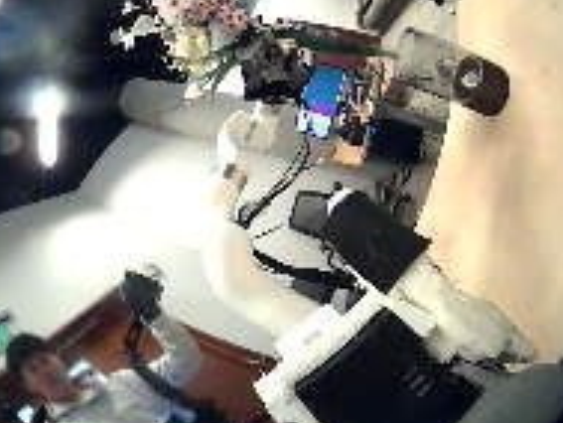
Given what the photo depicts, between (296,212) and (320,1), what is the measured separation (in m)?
3.684

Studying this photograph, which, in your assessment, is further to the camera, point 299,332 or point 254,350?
point 254,350

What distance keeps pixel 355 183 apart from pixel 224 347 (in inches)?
83.05

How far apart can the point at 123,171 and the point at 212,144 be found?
111.2 centimetres

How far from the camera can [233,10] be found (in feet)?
1.044

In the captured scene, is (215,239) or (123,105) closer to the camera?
(215,239)

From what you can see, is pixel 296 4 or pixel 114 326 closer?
pixel 114 326

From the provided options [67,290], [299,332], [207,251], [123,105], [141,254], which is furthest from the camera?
[123,105]

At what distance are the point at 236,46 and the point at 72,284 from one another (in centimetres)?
182.3

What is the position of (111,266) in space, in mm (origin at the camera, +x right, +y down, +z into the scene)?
(-1266, 503, 1453)

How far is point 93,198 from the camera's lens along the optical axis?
189.6 cm

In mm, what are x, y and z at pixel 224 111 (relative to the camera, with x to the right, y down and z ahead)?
(-581, -1037, 2143)

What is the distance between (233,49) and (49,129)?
223.3 centimetres

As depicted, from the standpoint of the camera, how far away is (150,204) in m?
2.011

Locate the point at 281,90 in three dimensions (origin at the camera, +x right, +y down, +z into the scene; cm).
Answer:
(0.8, -29.0, 49.6)

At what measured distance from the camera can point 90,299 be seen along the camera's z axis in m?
1.174

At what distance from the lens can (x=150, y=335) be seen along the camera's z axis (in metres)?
1.214

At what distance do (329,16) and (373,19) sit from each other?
102.4cm

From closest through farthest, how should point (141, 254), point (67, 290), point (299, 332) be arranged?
point (299, 332) → point (67, 290) → point (141, 254)

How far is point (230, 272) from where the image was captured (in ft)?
1.214

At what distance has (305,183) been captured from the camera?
2.561m

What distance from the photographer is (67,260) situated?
4.178ft

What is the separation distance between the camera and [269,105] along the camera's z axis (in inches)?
22.01
